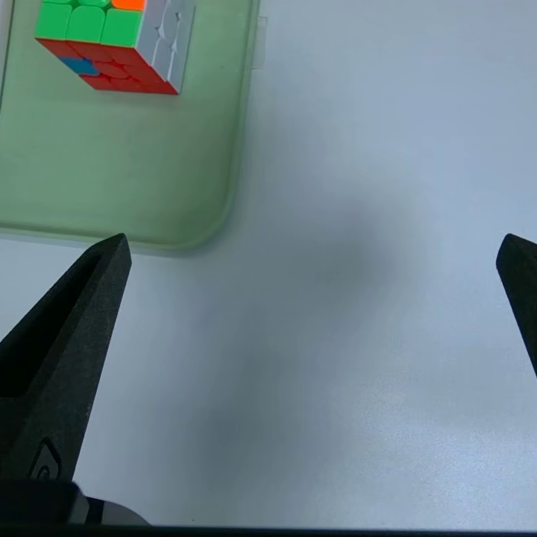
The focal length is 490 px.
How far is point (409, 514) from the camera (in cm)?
24.0
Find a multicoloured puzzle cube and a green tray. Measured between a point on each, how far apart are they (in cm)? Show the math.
Multicoloured puzzle cube: pixel (118, 39), depth ≈ 22.5 cm
Green tray: pixel (112, 162), depth ≈ 28.2 cm
Gap across the image ≈ 5.0 cm
Depth gap = 28.2 - 22.5 = 5.7 cm
Straight-line distance = √(gap across the image² + depth gap²) = √(5.0² + 5.7²) = 7.6 cm
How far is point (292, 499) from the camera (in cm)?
25.0
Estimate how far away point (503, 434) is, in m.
0.236
